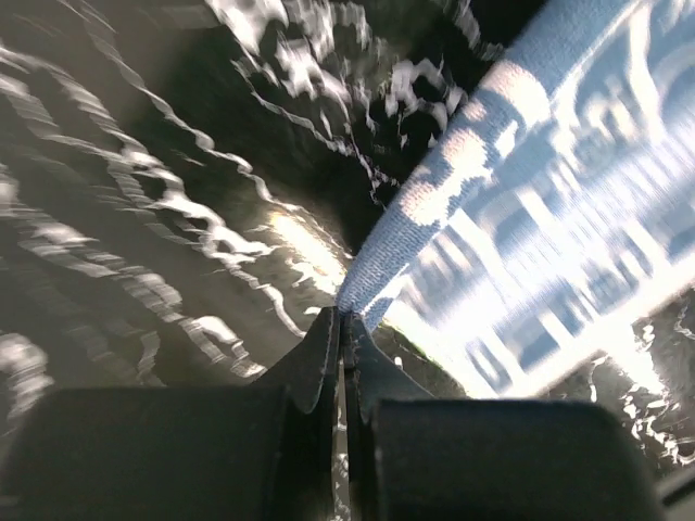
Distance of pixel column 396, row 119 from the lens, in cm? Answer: About 22.9 cm
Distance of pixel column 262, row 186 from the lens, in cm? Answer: About 23.7 cm
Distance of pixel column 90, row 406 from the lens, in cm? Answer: About 3.4 cm
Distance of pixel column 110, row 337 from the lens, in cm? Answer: About 26.6 cm
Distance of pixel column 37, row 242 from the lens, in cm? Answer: About 24.0 cm
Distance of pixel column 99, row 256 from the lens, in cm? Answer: About 24.6 cm
